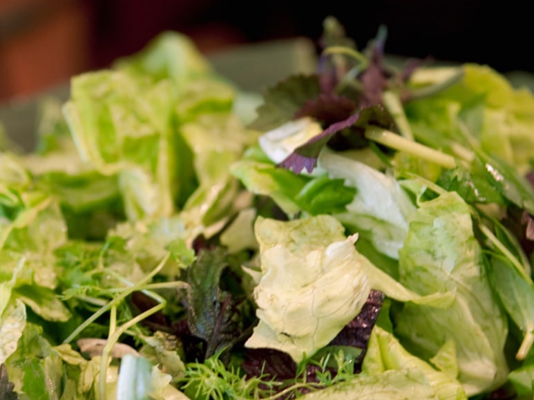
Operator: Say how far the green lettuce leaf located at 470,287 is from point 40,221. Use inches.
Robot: 6.9in
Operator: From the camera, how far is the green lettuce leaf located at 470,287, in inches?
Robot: 17.0in
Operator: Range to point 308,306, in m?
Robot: 0.405m
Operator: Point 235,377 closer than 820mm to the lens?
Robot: yes
